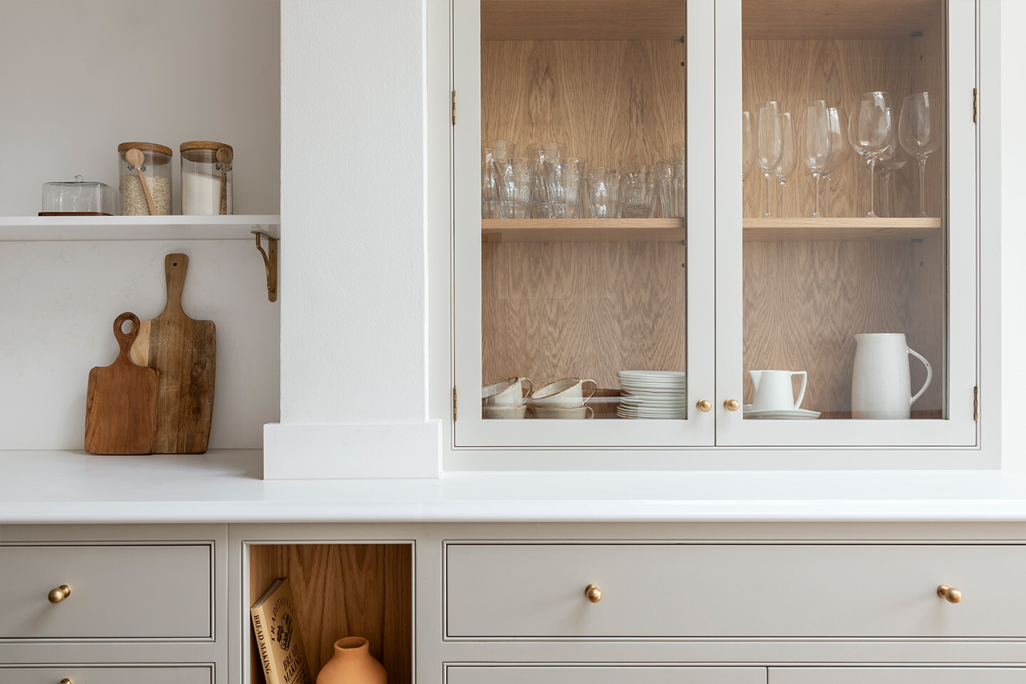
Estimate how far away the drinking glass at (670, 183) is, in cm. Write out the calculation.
Edge pixels: (670, 158), (670, 217)
Physical size ≈ 11.7 cm
Apparent size = 217 − 158 = 59 px
Focal length ≈ 640 px
Depth = focal length × physical size ÷ apparent size = 640 × 11.7 ÷ 59 = 126.9 cm
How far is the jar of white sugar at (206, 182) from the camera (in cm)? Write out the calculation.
Edge pixels: (206, 140), (206, 215)
Physical size ≈ 16.8 cm
Apparent size = 215 − 140 = 75 px
Depth = focal length × physical size ÷ apparent size = 640 × 16.8 ÷ 75 = 143.4 cm
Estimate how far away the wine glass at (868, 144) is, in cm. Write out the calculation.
Edge pixels: (870, 91), (870, 217)
Physical size ≈ 25.0 cm
Apparent size = 217 − 91 = 126 px
Depth = focal length × physical size ÷ apparent size = 640 × 25.0 ÷ 126 = 127.0 cm
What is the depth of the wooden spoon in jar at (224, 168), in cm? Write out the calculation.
Edge pixels: (224, 146), (224, 215)
Physical size ≈ 15.7 cm
Apparent size = 215 − 146 = 69 px
Depth = focal length × physical size ÷ apparent size = 640 × 15.7 ÷ 69 = 145.6 cm
